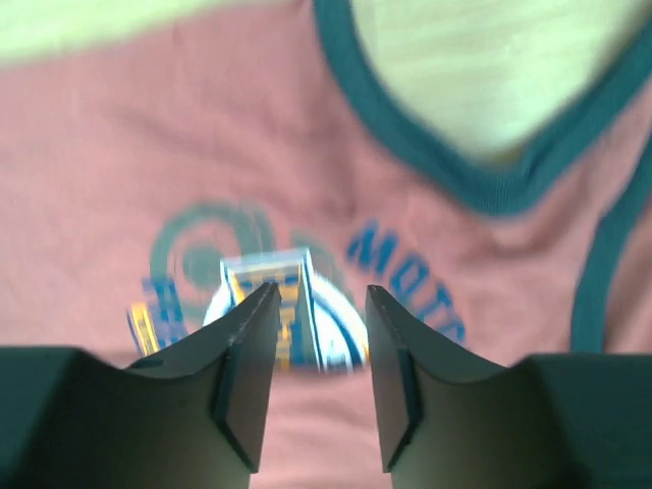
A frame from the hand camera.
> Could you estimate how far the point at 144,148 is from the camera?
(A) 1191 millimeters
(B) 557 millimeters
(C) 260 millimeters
(C) 260 millimeters
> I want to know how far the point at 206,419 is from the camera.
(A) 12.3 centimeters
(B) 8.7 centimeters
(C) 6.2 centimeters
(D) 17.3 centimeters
(C) 6.2 centimeters
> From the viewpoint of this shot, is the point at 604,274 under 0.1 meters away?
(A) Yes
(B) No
(B) No
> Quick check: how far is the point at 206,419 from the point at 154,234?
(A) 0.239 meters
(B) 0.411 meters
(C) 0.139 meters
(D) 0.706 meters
(A) 0.239 meters
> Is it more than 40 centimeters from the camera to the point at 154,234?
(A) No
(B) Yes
(A) No
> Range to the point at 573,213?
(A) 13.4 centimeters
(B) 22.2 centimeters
(B) 22.2 centimeters
